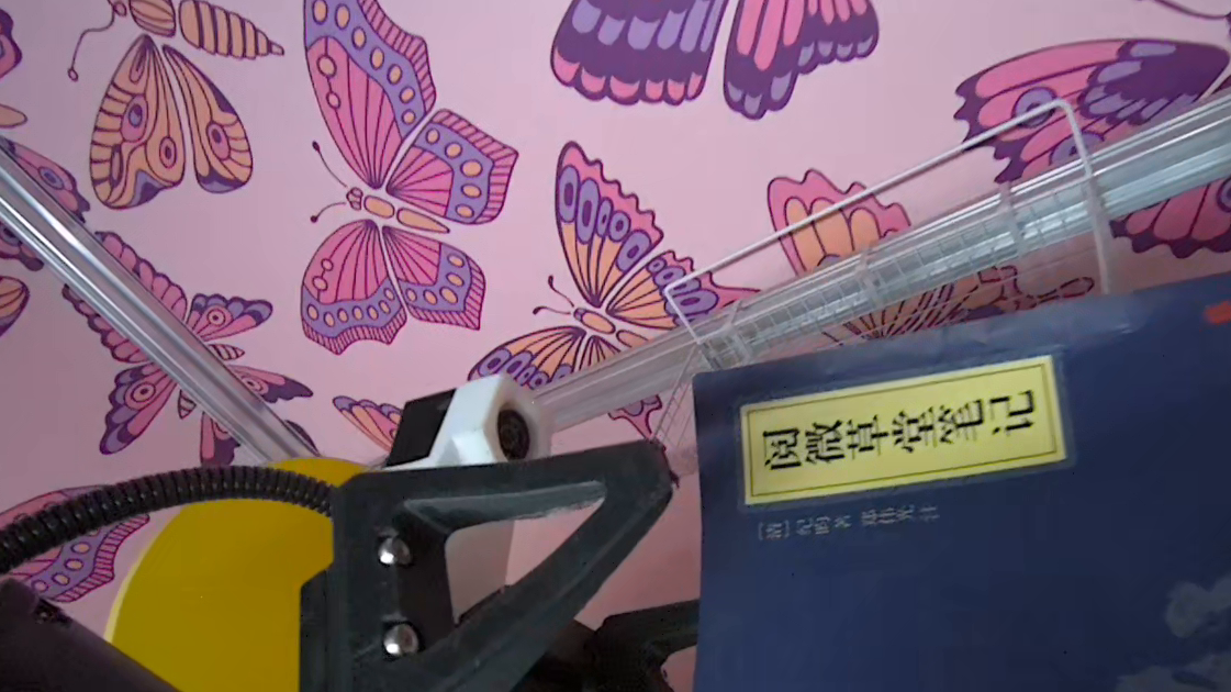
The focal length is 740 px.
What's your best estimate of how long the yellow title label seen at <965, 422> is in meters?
0.085m
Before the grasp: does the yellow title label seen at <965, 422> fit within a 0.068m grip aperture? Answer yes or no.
Yes
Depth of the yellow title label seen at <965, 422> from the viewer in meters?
0.194m
